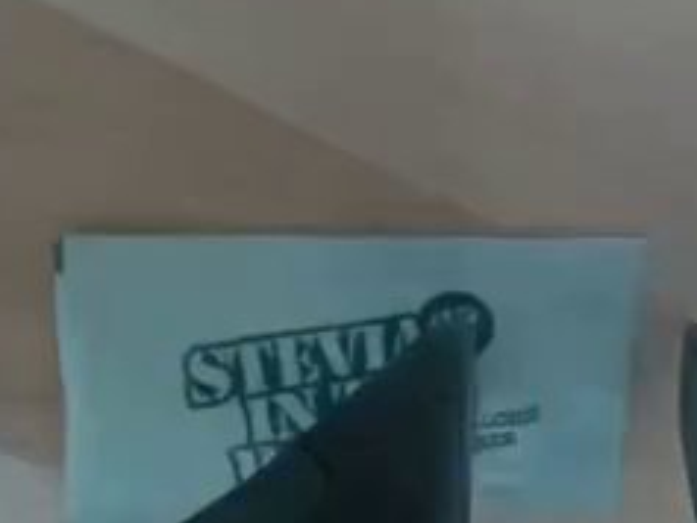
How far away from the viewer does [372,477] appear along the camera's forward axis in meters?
0.067

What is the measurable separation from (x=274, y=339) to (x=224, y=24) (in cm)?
3.4

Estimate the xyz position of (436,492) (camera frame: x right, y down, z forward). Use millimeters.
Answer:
(6, 15, 65)

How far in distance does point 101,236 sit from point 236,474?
0.031 meters

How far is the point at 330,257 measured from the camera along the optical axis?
0.343ft

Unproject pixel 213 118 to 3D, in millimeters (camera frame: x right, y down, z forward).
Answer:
(-13, -15, 100)

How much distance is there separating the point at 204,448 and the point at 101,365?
1.5cm

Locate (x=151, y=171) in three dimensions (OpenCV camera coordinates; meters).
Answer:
(-0.020, -0.009, 0.102)

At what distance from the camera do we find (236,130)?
10.0 cm

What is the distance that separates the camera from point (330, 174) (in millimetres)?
102

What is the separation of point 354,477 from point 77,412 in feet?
0.175

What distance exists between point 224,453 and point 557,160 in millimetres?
49

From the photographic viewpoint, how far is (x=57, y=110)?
3.91 inches

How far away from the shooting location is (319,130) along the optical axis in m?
0.100

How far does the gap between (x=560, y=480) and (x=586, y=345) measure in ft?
0.059

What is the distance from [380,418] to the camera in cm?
7.6

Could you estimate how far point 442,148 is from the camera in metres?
0.101

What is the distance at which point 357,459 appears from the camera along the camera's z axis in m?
0.069
